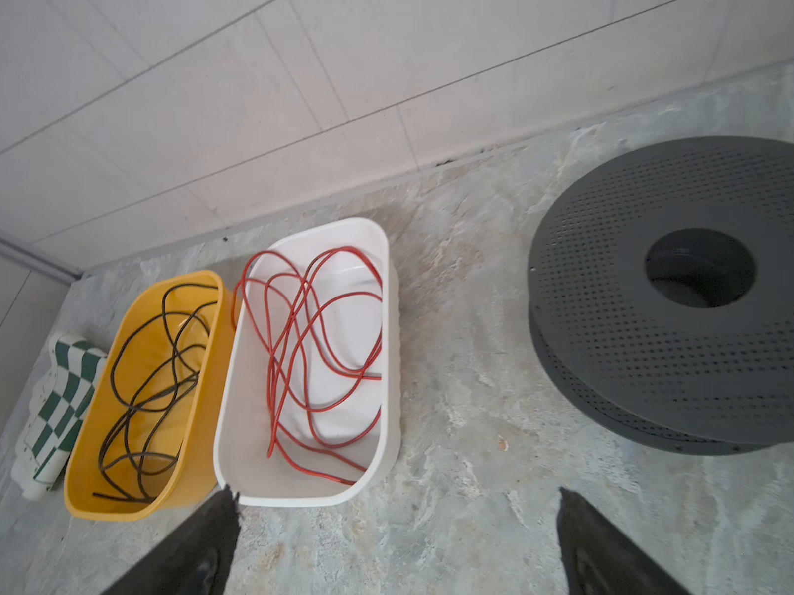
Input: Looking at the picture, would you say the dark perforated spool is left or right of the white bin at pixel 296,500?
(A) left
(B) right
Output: (B)
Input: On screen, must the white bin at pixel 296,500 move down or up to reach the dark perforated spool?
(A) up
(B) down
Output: (A)
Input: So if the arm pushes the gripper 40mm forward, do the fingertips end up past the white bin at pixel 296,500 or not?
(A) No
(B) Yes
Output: (A)
